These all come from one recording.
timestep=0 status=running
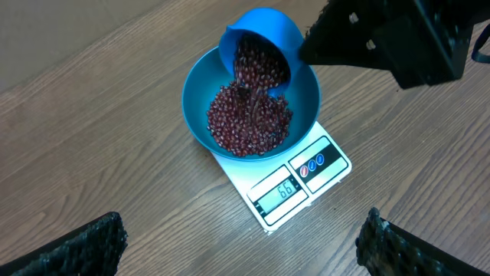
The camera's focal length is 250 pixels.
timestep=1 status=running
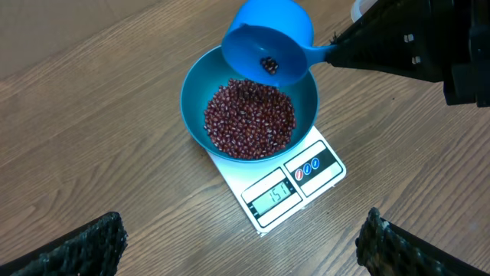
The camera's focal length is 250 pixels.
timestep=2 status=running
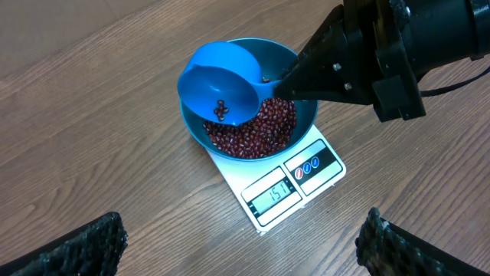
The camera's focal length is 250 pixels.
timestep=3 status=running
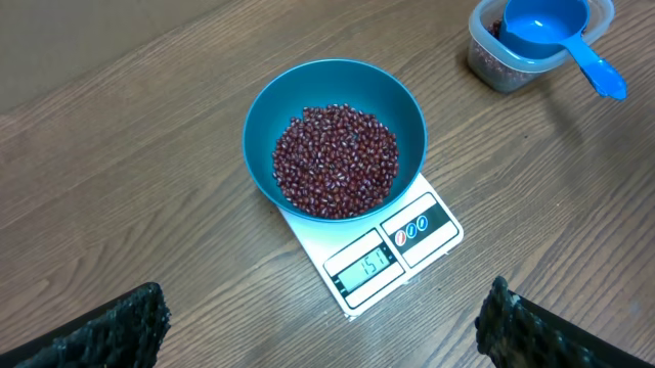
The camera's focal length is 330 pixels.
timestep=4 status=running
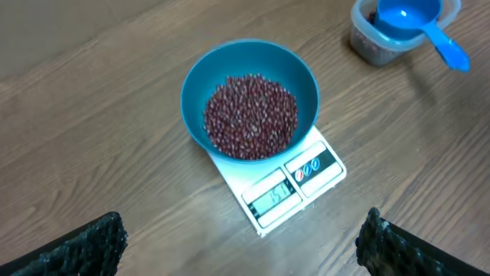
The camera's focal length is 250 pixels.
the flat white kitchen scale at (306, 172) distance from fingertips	268 millimetres
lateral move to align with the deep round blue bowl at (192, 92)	left by 70 millimetres
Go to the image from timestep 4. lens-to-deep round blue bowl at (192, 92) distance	325 millimetres
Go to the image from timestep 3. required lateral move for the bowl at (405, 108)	right
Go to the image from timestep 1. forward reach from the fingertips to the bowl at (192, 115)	231 millimetres
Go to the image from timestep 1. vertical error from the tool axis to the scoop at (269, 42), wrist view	up by 50 millimetres
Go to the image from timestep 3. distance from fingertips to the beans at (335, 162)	254 millimetres
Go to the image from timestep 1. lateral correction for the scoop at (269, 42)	right
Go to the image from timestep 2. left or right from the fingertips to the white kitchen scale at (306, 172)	right
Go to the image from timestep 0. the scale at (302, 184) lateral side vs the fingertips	right
